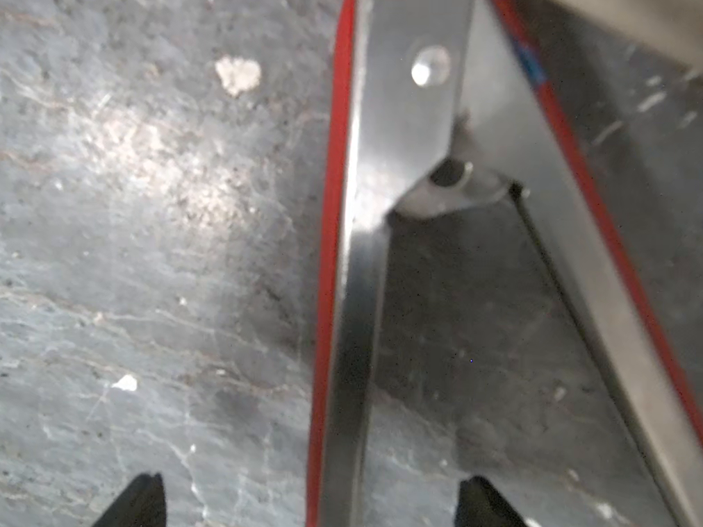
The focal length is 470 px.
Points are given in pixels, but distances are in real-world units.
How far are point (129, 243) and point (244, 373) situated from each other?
0.04 meters

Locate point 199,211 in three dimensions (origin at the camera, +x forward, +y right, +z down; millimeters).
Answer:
(87, -29, -10)

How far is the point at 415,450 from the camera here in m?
0.11

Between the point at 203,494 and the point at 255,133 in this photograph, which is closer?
the point at 255,133

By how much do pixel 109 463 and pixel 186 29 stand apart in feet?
0.33

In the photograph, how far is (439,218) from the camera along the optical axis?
0.09 m

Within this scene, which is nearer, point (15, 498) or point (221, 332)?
point (221, 332)

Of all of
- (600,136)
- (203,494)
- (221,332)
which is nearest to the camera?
(600,136)

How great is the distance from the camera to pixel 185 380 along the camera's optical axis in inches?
4.14

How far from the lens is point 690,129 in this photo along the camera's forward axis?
7.5 centimetres

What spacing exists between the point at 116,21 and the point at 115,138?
0.02 metres

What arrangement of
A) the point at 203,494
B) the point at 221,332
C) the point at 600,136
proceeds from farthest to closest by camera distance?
the point at 203,494, the point at 221,332, the point at 600,136

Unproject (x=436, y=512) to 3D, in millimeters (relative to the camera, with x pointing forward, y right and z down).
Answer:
(116, 19, 54)

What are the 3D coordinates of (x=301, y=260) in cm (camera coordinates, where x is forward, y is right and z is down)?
(9.0, -1.0, -0.1)

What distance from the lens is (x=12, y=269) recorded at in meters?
0.10

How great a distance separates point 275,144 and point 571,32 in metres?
0.05

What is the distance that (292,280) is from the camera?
0.09 m

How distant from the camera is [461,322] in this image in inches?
3.68

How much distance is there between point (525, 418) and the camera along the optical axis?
4.01 inches

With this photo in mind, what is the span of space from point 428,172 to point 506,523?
0.06m

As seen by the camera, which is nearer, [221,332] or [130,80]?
[130,80]

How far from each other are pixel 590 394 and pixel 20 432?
135 millimetres

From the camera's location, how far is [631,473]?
10.5cm
